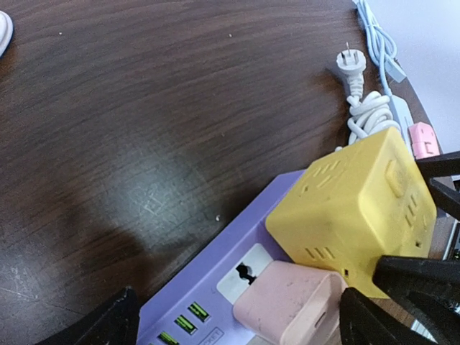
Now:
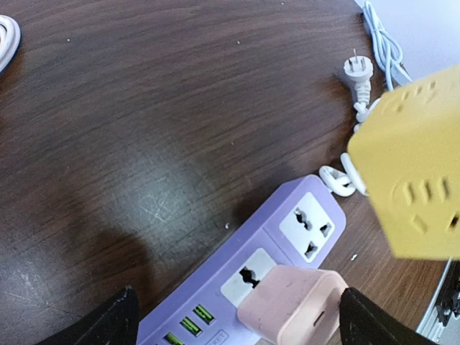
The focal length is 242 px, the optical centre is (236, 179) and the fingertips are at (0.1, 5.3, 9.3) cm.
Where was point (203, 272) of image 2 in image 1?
[197, 267]
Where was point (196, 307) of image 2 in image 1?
[191, 305]
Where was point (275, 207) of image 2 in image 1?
[273, 201]
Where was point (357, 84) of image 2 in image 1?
[350, 77]
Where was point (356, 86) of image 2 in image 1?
[349, 79]
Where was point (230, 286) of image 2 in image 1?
[226, 283]
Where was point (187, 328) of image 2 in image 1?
[182, 326]
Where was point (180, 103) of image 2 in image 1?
[170, 94]
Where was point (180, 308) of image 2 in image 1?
[175, 306]
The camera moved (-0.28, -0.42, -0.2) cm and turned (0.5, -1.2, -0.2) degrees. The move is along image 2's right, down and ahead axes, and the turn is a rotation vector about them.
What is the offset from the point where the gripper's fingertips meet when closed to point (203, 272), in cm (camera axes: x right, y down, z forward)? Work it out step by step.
Same point in image 1: (197, 267)
Lens distortion: small
Corrected for the turn = (197, 267) rotated by (-0.5, 1.2, 0.2) degrees = (202, 269)
Disparity in y = 269 − 272 = -3 px, too small to triangulate
Depth ≈ 13.0 cm
Right of the camera ≈ -1.8 cm
Down from the camera ≈ 5.2 cm
From the fingertips = (right, down, depth) − fingertips = (-1.8, 5.2, 13.0) − (0.1, 5.3, 9.3) = (-1.9, -0.1, 3.7) cm
Between the fingers? no
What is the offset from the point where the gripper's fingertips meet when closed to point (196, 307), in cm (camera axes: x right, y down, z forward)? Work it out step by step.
Same point in image 1: (191, 305)
Lens distortion: too large to triangulate
Depth ≈ 11.0 cm
Right of the camera ≈ -2.0 cm
Down from the camera ≈ 6.5 cm
From the fingertips = (right, down, depth) − fingertips = (-2.0, 6.5, 11.0) − (0.1, 5.3, 9.3) = (-2.1, 1.2, 1.7) cm
Between the fingers? maybe
